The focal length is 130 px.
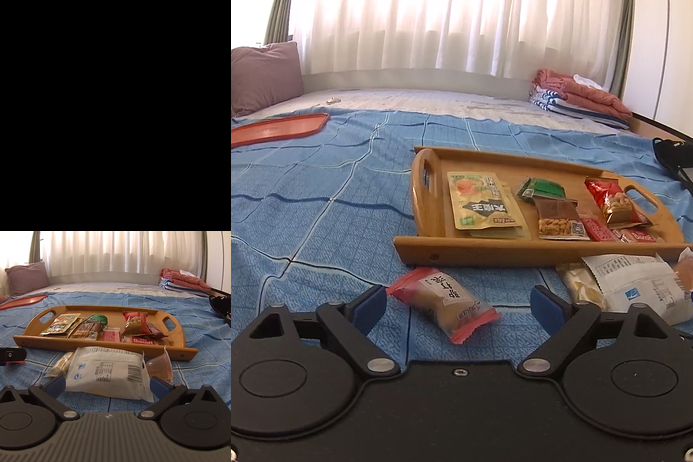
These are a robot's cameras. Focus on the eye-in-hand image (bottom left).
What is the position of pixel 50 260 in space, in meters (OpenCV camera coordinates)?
(-0.887, -1.198, 1.388)

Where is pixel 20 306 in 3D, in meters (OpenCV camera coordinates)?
(-0.518, -0.222, 0.570)

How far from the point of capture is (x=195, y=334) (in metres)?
0.33

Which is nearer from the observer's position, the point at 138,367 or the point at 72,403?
the point at 72,403

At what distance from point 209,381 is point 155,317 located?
0.28 m

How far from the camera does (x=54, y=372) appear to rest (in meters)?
0.17

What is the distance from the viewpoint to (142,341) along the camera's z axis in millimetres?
240

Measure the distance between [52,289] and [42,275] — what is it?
58.6 cm

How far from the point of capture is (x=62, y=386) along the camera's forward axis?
11.3 cm

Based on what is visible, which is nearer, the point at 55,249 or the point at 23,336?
the point at 23,336

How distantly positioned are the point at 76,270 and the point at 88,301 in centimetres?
125.5

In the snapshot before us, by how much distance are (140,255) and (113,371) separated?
164.2 centimetres

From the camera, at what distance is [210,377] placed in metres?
0.18

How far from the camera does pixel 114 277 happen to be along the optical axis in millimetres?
1523

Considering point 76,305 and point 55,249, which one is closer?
point 76,305

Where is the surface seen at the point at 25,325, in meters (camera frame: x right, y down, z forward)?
(-0.269, -0.062, 0.327)

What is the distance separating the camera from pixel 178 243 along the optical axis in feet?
3.86

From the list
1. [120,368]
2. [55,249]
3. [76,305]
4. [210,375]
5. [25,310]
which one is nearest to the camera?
[120,368]

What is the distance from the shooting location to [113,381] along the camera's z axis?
14.7 cm

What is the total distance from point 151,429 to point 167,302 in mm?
708

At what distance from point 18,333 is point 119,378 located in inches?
12.16

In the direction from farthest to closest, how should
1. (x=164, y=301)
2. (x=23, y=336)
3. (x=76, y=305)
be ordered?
1. (x=164, y=301)
2. (x=76, y=305)
3. (x=23, y=336)

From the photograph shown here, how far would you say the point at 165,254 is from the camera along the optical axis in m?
1.31
